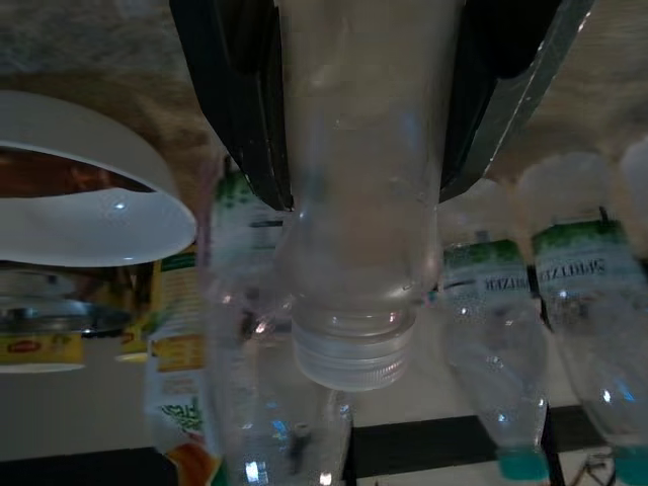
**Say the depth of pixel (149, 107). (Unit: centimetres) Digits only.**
22.0

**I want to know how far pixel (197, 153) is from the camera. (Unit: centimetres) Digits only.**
25.8

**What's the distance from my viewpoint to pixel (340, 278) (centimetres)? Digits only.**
8.9

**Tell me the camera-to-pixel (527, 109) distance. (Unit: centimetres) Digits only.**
6.8

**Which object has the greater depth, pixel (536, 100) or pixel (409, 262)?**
pixel (409, 262)

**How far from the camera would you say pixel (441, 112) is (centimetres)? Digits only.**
7.6

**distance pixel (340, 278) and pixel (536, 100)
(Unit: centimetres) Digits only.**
4.9

